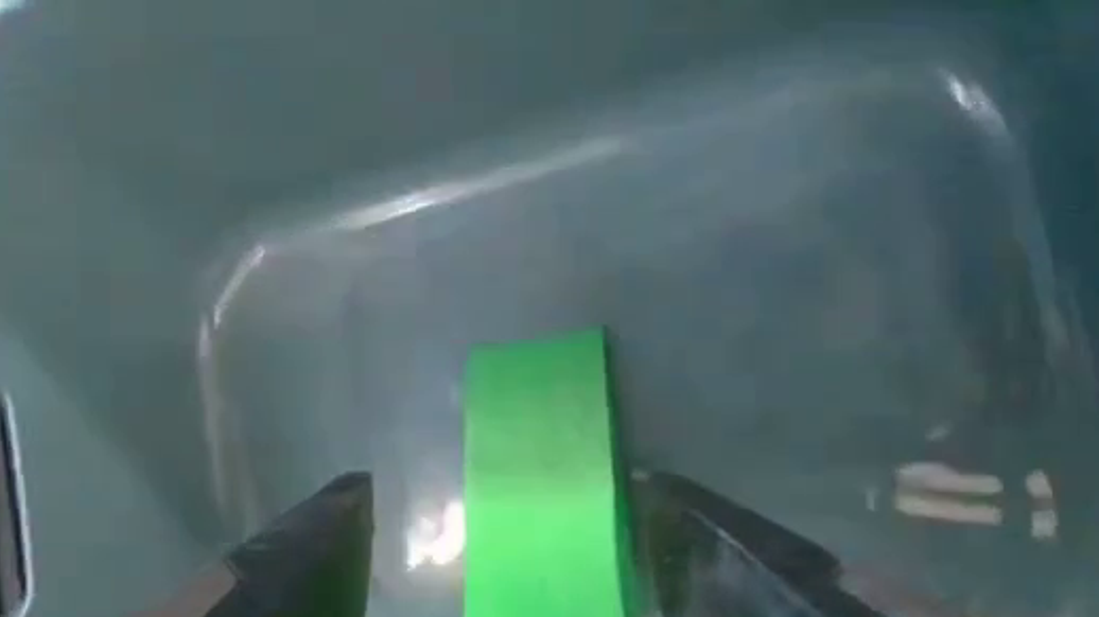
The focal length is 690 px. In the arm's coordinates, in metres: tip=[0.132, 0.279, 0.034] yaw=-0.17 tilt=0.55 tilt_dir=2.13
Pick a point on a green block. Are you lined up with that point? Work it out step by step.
Green block: at (546, 499)
Spot straight below the gripper: (550, 495)
Gap right in the picture ≈ -0.001 m
Gap up in the picture ≈ -0.001 m
Picture right, in the arm's axes = (cos(yaw), sin(yaw)) = (cos(-0.17), sin(-0.17)) = (0.986, -0.169)
Picture up, in the arm's axes = (-sin(yaw), cos(yaw)) = (0.169, 0.986)
Move = gap right * picture right + gap up * picture up = -0.001 * (0.986, -0.169) + (-0.001) * (0.169, 0.986) = (-0.001, -0.001) m
New position = tip + move = (0.132, 0.279) + (-0.001, -0.001) = (0.131, 0.278) m
Length of the move = sqrt((-0.001)^2 + (-0.001)^2) = 0.001 m
Lined up (within 0.02 m)? 0.001 < 0.02, so yes
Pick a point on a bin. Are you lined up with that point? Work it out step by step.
Bin: at (728, 253)
Spot straight below the gripper: (550, 495)
Gap right in the picture ≈ 0.032 m
Gap up in the picture ≈ 0.047 m
Picture right, in the arm's axes = (cos(yaw), sin(yaw)) = (cos(-0.17), sin(-0.17)) = (0.986, -0.169)
Picture up, in the arm's axes = (-sin(yaw), cos(yaw)) = (0.169, 0.986)
Move = gap right * picture right + gap up * picture up = 0.032 * (0.986, -0.169) + 0.047 * (0.169, 0.986) = (0.039, 0.041) m
New position = tip + move = (0.132, 0.279) + (0.039, 0.041) = (0.171, 0.320) m
Length of the move = sqrt(0.039^2 + 0.041^2) = 0.057 m
Lined up (within 0.02 m)? 0.057 >= 0.02, so no
